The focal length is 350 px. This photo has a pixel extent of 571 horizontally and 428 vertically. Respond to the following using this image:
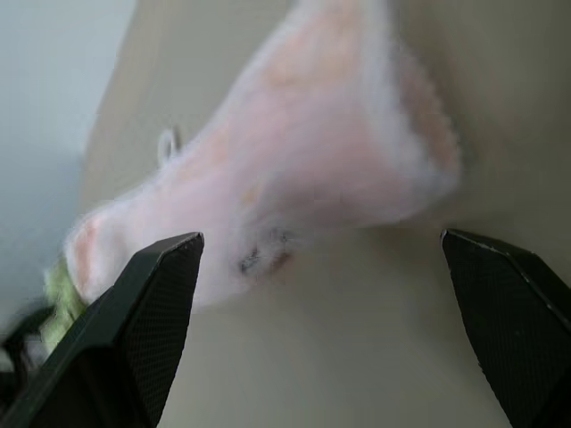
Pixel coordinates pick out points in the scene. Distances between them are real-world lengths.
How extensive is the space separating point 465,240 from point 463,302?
1.5 cm

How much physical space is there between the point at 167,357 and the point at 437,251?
7.1 centimetres

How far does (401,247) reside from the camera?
0.323 ft

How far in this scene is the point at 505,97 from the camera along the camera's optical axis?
0.283ft

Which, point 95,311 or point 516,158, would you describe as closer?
point 95,311

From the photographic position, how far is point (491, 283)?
7.5 centimetres

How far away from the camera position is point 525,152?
0.083 metres

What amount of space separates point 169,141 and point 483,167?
8.60 inches

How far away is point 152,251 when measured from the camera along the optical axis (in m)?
0.076

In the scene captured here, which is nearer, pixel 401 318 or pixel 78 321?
pixel 78 321

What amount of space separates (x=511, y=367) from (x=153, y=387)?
0.231ft

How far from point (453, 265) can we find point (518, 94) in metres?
0.045

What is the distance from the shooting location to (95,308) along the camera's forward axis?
0.201 feet

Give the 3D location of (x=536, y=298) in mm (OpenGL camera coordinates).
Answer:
(46, -15, -63)

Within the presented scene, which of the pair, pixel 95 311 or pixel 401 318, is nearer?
pixel 95 311

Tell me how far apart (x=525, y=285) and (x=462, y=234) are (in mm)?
24

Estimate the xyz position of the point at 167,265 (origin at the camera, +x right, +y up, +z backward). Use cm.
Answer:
(-2.4, -1.1, -7.4)

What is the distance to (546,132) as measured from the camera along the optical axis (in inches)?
3.21

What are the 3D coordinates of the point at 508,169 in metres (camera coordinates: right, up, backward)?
(0.055, 0.011, -0.085)

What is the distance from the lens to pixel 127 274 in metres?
0.069

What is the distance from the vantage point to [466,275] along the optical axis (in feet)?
0.274
